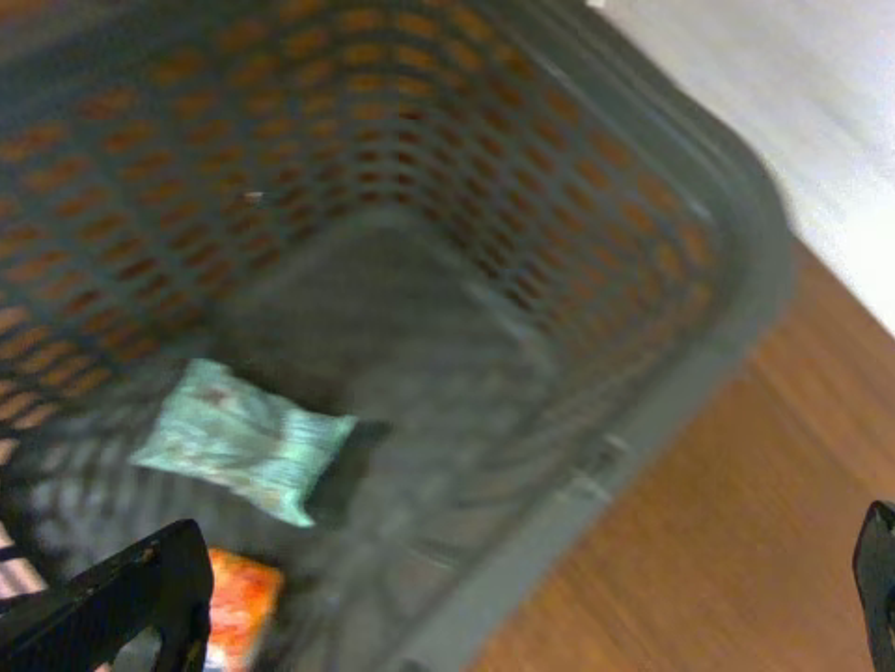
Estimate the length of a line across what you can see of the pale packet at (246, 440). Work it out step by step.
Real span ≈ 11.7 cm
Endpoints: (163, 408), (322, 471)
Apparent span = √((322 − 163)² + (471 − 408)²) = 171 px
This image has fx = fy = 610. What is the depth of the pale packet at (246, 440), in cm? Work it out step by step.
Depth = focal length × real span ÷ apparent span = 610 × 11.7 ÷ 171 = 41.7 cm
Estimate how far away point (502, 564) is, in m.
0.208
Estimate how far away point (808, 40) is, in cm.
52.0
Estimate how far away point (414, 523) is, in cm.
43.4
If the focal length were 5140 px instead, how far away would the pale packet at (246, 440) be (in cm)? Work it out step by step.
Depth = focal length × real span ÷ apparent span = 5140 × 11.7 ÷ 171 = 351.7 cm
